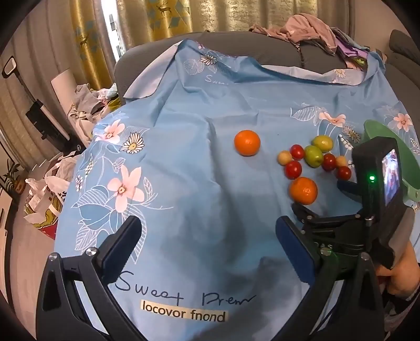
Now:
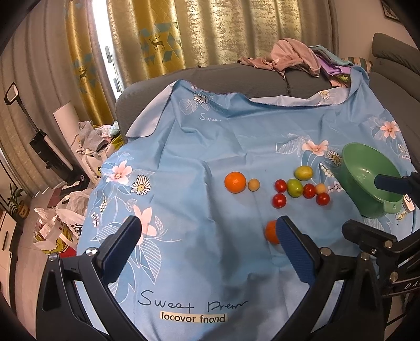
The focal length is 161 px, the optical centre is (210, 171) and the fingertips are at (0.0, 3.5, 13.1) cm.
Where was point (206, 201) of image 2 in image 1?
[209, 160]
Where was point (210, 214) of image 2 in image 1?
[213, 175]
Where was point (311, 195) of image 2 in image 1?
[331, 166]
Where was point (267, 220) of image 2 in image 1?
[280, 190]
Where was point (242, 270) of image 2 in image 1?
[251, 253]
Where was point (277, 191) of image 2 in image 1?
[292, 157]
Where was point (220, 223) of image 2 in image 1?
[225, 189]
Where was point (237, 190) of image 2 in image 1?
[249, 152]
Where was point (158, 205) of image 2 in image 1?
[150, 164]
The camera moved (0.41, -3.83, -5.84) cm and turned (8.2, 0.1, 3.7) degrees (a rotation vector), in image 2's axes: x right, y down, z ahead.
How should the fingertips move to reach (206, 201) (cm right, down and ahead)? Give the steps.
Same point in image 1: (209, 160)
Lens distortion: small
Without the rotation = (209, 160) rotated by (-8.2, -0.1, -3.7) degrees = (209, 183)
Disparity in y = 183 - 201 = -18 px
Pixels from centre = 183 - 171 = 12 px
Depth = (focal length * move down - pixels from centre * move ahead) / disparity = (161 * (-3.83) - 12 * (-5.84)) / (-18) = (-616.63 - (-70.08)) / (-18) = -546.55 / (-18) = 30.4 cm
Right of the camera = (x - centre x) * depth / focal length = (206 - 210) * 30.4 / 161 = -0.8 cm
Down from the camera = (y - centre y) * depth / focal length = (201 - 171) * 30.4 / 161 = 5.7 cm
From the fingertips = (right, down, depth) - fingertips = (-0.8, 5.7, 30.4) - (0.0, 3.5, 13.1) = (-0.8, 2.2, 17.3) cm
Between the fingers? no
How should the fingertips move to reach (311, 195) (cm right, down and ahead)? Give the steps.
Same point in image 1: (331, 166)
Lens distortion: too large to triangulate
Estimated depth ≈ 28.2 cm
Right of the camera ≈ 20.6 cm
Down from the camera ≈ 4.8 cm
From the fingertips = (right, down, depth) - fingertips = (20.6, 4.8, 28.2) - (0.0, 3.5, 13.1) = (20.6, 1.3, 15.1) cm
Between the fingers? no
